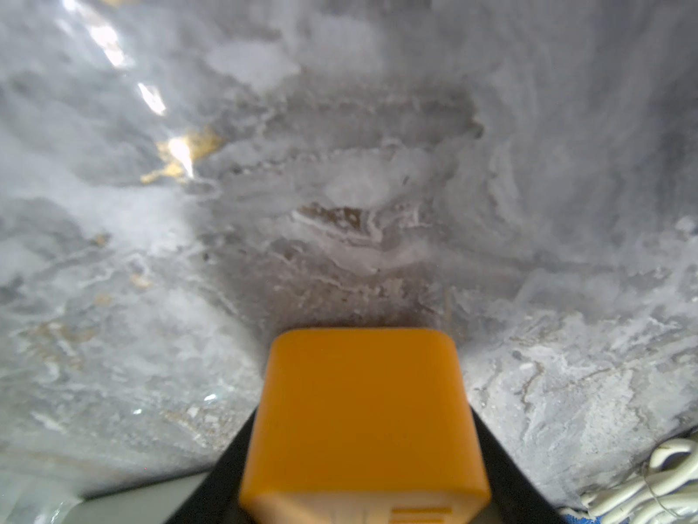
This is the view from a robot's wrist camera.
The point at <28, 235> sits 5cm from the camera.
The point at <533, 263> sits 8cm from the camera.
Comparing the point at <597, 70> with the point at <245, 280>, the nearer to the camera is the point at <597, 70>.
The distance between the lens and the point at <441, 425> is 6cm.
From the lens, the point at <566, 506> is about 31cm away.
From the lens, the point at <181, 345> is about 8cm away.
